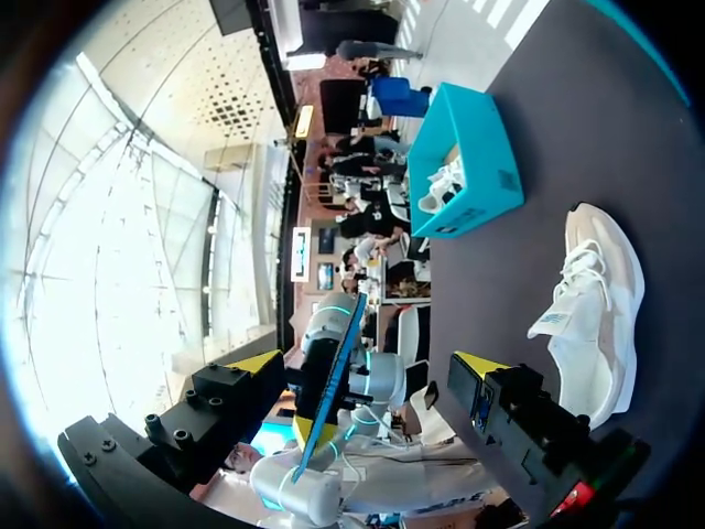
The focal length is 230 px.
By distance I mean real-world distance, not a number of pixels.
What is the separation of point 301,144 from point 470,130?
24.262 ft

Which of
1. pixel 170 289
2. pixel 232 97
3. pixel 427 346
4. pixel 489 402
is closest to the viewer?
pixel 489 402

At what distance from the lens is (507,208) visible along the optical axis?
41.7 cm

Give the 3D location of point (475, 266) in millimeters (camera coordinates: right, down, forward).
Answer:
(292, -13, 583)

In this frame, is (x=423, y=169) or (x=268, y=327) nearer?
(x=423, y=169)

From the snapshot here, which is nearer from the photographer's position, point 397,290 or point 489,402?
point 489,402

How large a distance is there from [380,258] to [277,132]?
19.527 ft

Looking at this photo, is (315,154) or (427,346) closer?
(427,346)

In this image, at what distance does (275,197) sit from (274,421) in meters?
6.79

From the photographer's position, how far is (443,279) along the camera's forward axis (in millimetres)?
809

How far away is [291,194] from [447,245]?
707.6 centimetres

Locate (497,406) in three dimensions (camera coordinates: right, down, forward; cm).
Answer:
(4.5, 4.7, 6.2)

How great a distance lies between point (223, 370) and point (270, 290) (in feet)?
24.27

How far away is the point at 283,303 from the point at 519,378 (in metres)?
7.43

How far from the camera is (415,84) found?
3017 mm

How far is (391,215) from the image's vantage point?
193.0 centimetres

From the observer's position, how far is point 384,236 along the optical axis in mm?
2044

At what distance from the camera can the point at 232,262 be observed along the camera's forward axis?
222.71 inches

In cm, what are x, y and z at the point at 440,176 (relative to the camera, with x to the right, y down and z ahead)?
(18.9, -24.6, 55.2)

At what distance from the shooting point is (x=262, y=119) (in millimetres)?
5252

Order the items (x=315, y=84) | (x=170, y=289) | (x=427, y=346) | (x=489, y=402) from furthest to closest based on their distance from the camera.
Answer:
(x=315, y=84) > (x=170, y=289) > (x=427, y=346) > (x=489, y=402)

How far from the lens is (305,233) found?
6815 millimetres

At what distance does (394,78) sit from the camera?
234.3cm
